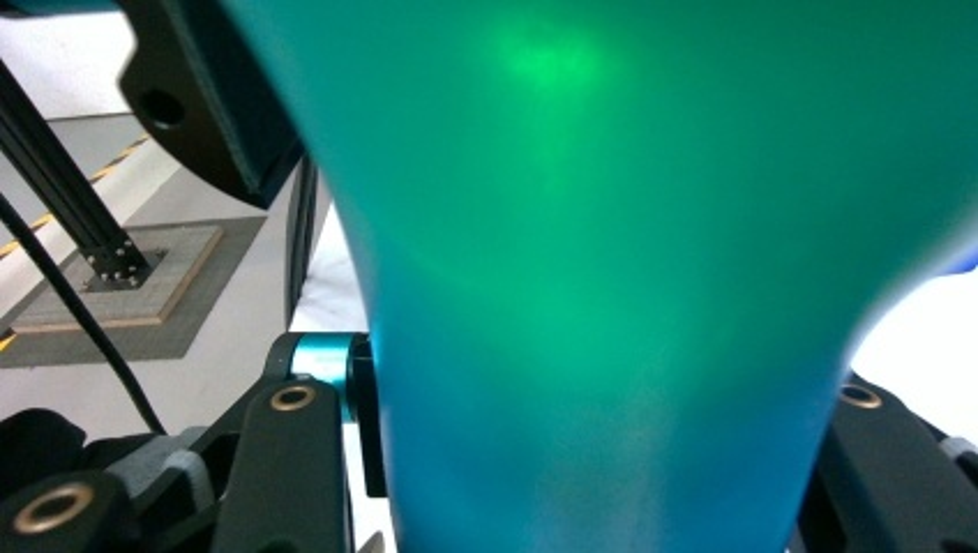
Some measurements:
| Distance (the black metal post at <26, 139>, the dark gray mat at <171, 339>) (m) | 0.582 |
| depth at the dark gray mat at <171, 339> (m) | 1.317 |
